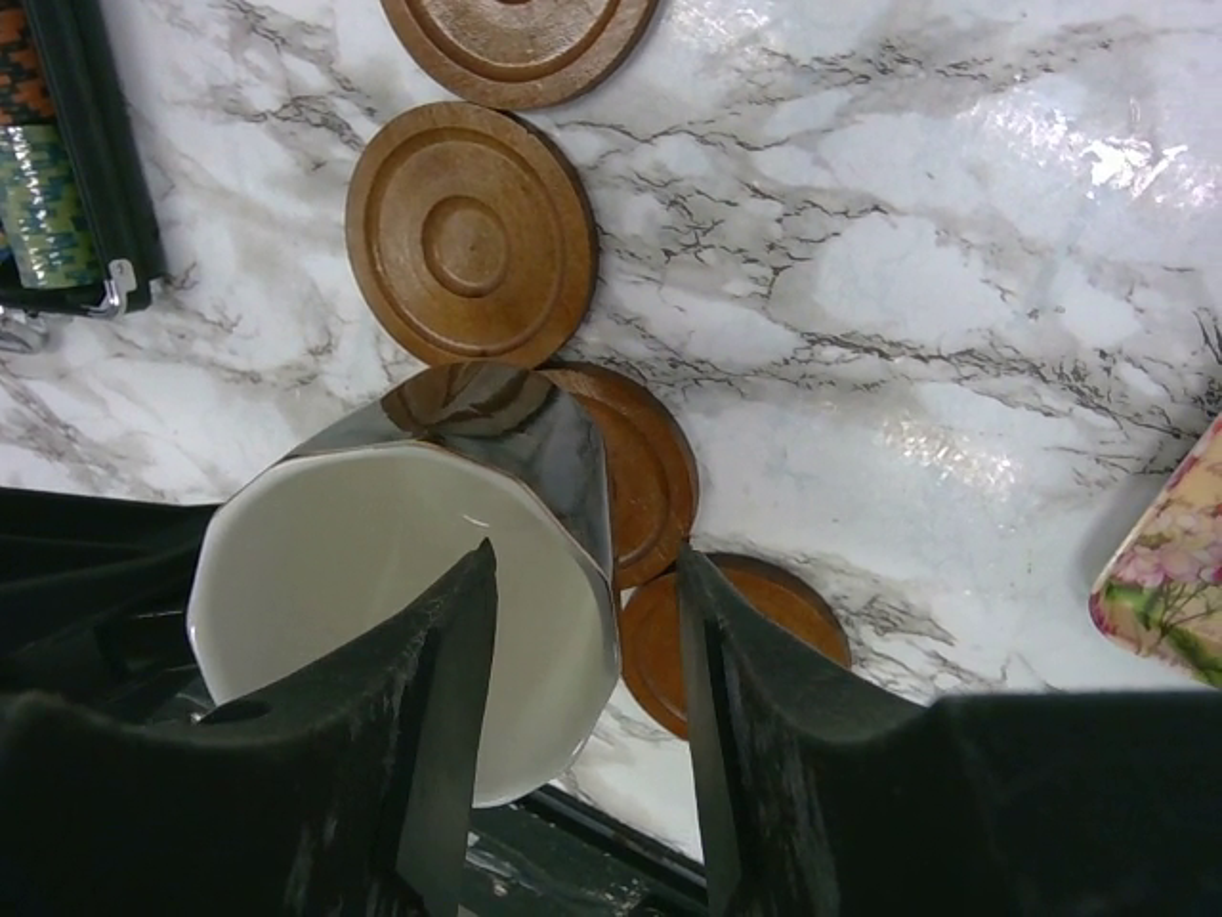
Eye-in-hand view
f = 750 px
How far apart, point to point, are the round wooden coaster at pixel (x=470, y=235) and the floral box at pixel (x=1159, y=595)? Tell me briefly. It comes to 30.2 cm.
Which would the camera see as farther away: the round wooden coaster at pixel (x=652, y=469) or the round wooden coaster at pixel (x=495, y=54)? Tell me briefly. That would be the round wooden coaster at pixel (x=652, y=469).
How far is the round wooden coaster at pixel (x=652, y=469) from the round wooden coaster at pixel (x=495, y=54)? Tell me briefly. Estimated: 16.8 cm.
